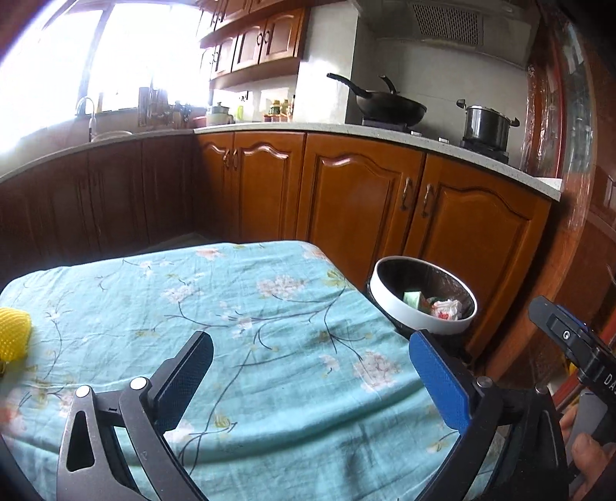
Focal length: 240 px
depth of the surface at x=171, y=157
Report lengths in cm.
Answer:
~116.6 cm.
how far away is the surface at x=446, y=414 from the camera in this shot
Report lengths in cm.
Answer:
~6.4 cm.
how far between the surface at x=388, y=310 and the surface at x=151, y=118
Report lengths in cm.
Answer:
~184.8 cm.
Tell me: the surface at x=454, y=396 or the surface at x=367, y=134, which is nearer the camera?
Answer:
The surface at x=454, y=396.
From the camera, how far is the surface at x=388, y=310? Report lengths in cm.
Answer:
~32.6 cm.
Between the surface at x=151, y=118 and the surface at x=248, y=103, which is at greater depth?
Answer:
The surface at x=248, y=103.
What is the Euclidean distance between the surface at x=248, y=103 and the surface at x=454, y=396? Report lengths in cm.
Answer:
~209.1 cm.
